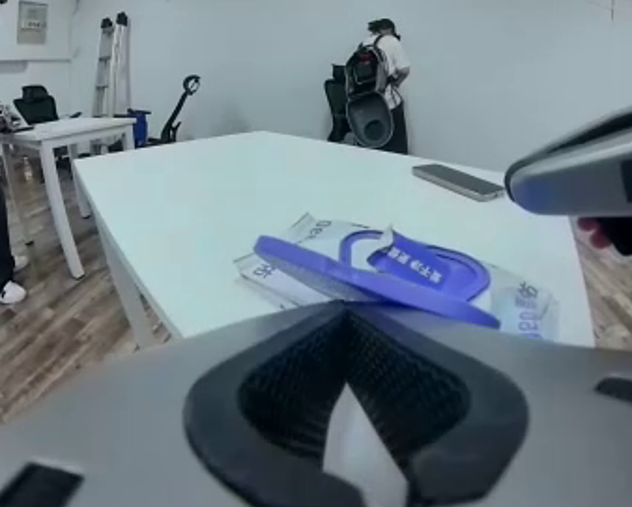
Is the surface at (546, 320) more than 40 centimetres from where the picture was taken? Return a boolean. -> false
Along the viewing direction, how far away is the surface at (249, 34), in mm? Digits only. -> 2253
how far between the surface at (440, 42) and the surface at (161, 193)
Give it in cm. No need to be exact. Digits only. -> 280
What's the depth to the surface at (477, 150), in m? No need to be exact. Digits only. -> 2.44
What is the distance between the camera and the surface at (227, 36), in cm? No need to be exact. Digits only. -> 229
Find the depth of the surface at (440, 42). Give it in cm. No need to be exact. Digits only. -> 196
